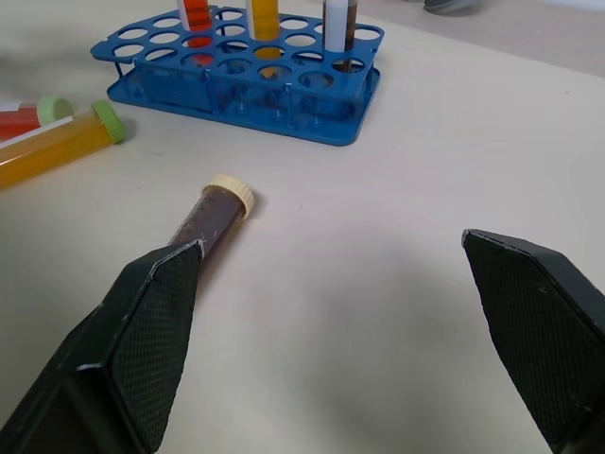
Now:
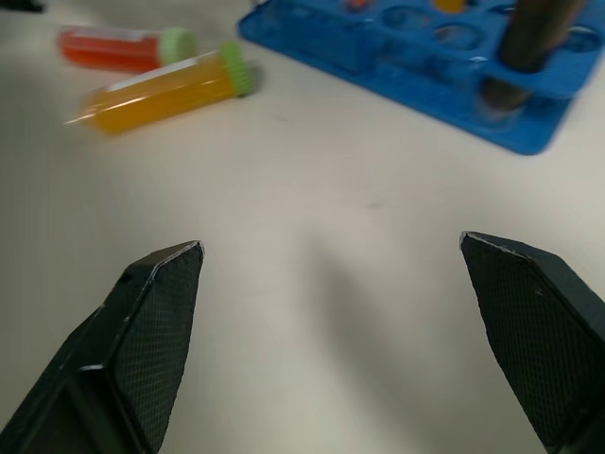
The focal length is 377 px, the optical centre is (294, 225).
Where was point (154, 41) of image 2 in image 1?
[32, 109]
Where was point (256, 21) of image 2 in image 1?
[123, 86]
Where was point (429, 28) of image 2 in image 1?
[255, 71]
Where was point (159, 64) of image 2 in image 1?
[39, 124]
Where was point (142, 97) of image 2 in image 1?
[27, 152]
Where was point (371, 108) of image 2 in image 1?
[227, 134]
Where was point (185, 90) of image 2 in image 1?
[68, 142]
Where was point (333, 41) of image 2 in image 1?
[187, 90]
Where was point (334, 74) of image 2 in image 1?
[194, 115]
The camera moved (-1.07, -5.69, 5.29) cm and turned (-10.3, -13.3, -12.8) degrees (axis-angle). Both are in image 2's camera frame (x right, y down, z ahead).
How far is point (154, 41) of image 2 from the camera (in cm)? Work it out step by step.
Match in image 1: (32, 109)
Lens distortion: small
Corrected for the turn = (32, 109) rotated by (10.3, 13.3, 12.8) degrees = (166, 3)
Shift in y = 3 - 41 = -38 px
Pixels from centre = 3 - 225 = -222 px
Depth = (focal length * move down - pixels from centre * move ahead) / shift = (377 * (-5.69) - (-222) * 5.29) / (-38) = (-2145.13 - (-1174.38)) / (-38) = -970.75 / (-38) = 25.5 cm
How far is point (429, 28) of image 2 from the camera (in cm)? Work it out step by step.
Match in image 1: (255, 71)
Lens distortion: small
Corrected for the turn = (255, 71) rotated by (10.3, 13.3, 12.8) degrees = (390, -13)
Shift in y = -13 - 28 = -41 px
Pixels from centre = -13 - 225 = -238 px
Depth = (focal length * move down - pixels from centre * move ahead) / shift = (377 * (-5.69) - (-238) * 5.29) / (-41) = (-2145.13 - (-1259.02)) / (-41) = -886.11 / (-41) = 21.6 cm
